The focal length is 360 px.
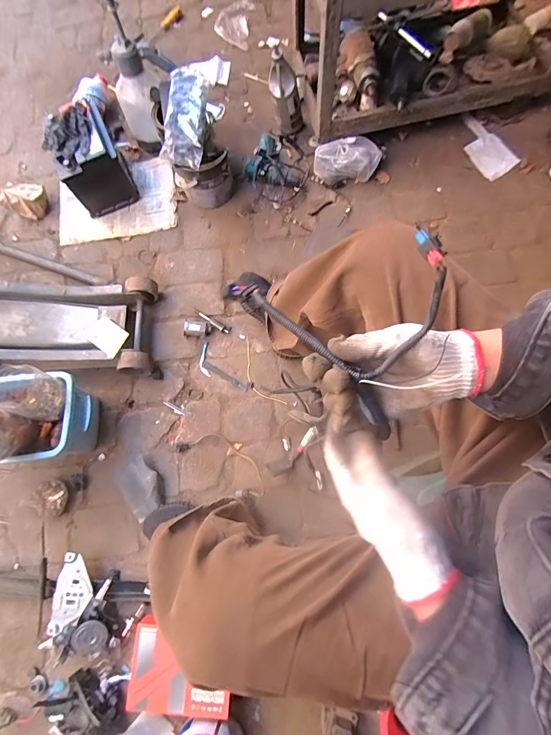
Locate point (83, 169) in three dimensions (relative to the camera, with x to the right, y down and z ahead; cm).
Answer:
(-50.6, -52.2, 93.9)

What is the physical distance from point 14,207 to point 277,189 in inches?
30.56

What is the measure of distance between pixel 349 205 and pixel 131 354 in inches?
29.28

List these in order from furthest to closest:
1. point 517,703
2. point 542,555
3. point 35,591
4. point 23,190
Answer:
point 23,190
point 35,591
point 517,703
point 542,555

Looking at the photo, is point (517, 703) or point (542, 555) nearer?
point (542, 555)

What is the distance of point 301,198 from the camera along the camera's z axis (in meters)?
1.069

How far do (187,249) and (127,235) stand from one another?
7.54 inches

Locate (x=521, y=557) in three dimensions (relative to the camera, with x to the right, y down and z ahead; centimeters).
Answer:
(13.5, 10.4, 19.5)

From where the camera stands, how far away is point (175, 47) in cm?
120.2

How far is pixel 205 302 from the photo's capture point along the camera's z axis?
0.999 meters

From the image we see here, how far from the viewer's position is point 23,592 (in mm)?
820

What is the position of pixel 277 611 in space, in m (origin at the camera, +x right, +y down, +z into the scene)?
(0.002, 0.256, 0.374)

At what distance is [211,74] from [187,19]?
25.4 centimetres

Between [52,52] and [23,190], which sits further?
[52,52]

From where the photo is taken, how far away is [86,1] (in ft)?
4.078

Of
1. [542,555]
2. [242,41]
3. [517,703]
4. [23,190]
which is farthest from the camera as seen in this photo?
[242,41]

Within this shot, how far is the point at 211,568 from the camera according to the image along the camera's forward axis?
1.382 feet

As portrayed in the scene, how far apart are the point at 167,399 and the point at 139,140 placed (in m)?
0.816

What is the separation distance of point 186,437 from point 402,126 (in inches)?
42.42

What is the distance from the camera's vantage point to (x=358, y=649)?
1.188 ft

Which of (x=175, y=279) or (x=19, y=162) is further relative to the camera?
(x=19, y=162)

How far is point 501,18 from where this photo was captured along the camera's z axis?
3.572ft

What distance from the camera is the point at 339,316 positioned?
0.617 m
